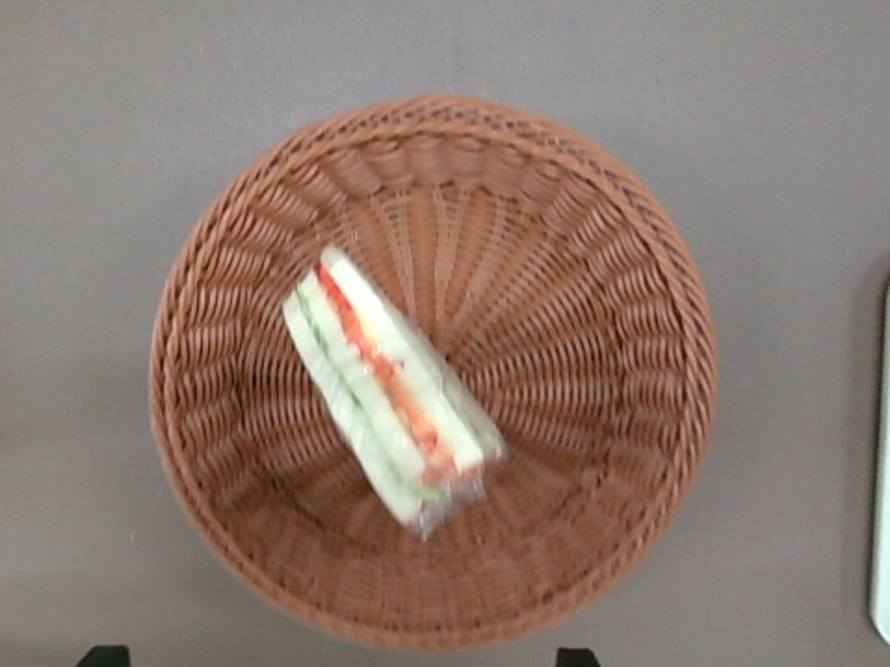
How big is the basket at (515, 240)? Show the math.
Real size ≈ 28.7 cm
Edge pixels: (151, 373), (714, 373)
Apparent size = 714 - 151 = 563 px
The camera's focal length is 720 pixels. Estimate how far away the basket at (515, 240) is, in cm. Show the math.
Distance = focal length * real size / apparent size = 720 * 28.7 / 563 = 36.7 cm
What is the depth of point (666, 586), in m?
0.46
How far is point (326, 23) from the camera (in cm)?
37.5
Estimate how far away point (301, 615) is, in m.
0.41
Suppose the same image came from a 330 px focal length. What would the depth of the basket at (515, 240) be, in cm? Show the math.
Distance = focal length * real size / apparent size = 330 * 28.7 / 563 = 16.8 cm
